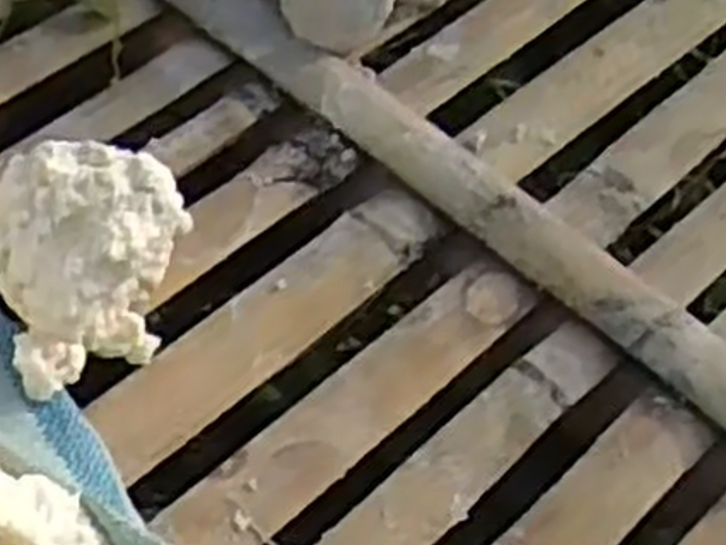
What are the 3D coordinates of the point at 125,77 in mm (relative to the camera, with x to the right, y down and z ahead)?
(-142, -116, 740)

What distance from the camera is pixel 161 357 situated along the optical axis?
62.7cm

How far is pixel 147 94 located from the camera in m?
0.73

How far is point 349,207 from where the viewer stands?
69.5 cm

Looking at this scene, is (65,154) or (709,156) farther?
(709,156)

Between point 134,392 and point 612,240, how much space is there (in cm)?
27.8

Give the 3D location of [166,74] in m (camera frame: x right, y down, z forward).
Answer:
(-0.118, -0.119, 0.744)

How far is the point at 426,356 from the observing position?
646 mm

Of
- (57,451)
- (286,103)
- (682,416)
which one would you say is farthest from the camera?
(286,103)

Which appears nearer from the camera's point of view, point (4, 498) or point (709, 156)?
point (4, 498)

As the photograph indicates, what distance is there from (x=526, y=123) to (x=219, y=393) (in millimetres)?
251

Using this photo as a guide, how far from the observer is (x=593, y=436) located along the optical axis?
0.62m

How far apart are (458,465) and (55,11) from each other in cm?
37.2

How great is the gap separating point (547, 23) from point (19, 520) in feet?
1.50

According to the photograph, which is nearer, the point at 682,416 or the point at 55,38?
the point at 682,416

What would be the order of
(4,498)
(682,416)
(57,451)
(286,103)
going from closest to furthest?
(4,498), (57,451), (682,416), (286,103)

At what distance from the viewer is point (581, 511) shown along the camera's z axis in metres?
0.60

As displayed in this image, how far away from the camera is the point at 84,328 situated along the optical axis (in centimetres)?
59.6

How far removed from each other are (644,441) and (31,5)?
0.44m

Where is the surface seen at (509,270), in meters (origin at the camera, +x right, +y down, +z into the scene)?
(0.078, -0.001, 0.670)

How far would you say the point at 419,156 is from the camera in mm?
696

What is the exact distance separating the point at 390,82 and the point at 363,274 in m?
0.15

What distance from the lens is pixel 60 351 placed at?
58.8 centimetres
